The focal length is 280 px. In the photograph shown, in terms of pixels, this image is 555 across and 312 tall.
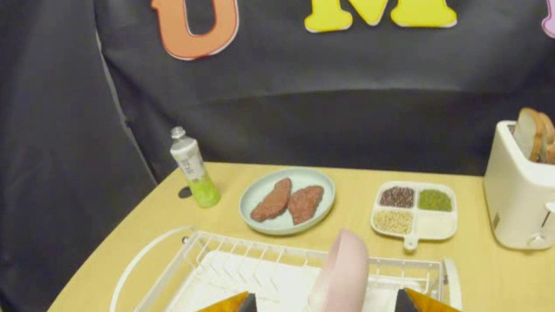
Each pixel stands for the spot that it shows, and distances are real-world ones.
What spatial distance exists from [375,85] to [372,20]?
0.177m

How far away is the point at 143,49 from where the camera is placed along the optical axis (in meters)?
0.747

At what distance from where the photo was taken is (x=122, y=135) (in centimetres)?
91.0

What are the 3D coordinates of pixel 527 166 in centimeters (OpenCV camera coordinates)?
(34.6, 0.3, 27.8)

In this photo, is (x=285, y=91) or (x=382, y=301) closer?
(x=382, y=301)

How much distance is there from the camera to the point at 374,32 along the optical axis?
530 millimetres

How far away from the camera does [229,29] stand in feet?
2.097

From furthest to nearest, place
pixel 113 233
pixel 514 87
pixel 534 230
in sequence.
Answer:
pixel 113 233 > pixel 514 87 > pixel 534 230

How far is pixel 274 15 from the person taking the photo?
58.4 cm

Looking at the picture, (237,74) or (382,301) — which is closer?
(382,301)

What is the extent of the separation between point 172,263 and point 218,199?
259mm

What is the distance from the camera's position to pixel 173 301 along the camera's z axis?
0.378 metres

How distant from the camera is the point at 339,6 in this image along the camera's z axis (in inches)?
20.67

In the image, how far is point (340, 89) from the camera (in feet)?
2.058

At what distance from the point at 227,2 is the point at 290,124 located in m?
0.414

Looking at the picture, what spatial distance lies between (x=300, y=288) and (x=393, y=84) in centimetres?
51.1

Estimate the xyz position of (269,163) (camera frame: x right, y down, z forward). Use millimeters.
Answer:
(-23, 24, 817)

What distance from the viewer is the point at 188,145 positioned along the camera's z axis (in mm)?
546

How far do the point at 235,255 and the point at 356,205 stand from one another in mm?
257

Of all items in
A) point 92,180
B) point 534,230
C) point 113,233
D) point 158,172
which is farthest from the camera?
point 158,172

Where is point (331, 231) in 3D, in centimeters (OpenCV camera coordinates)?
(9.3, 15.2, 47.4)

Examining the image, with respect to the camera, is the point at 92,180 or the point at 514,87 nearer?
the point at 514,87
